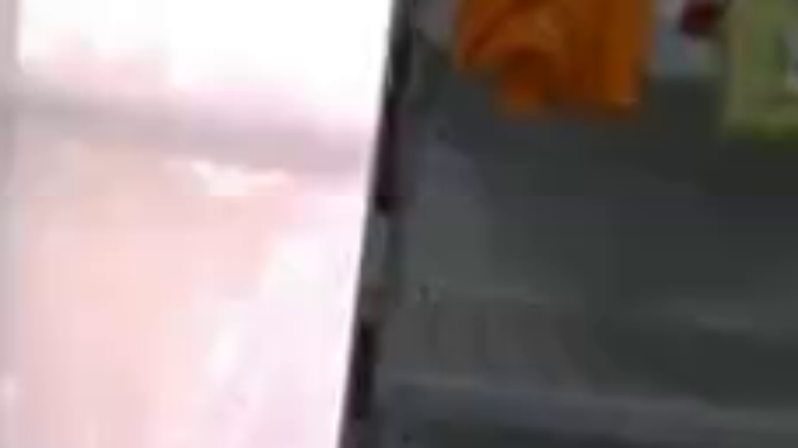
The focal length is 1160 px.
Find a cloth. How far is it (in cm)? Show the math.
Position in the image: (561, 8)
Edges: (456, 33), (649, 33)
Span in pixels = 649 - 456 = 193 px
Physical span ≈ 18.2 cm
Distance from the camera = focal length * physical span / span in pixels = 1160 * 18.2 / 193 = 109.4 cm
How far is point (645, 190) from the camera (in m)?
1.495
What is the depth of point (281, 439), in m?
1.771
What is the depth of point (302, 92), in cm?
165.6
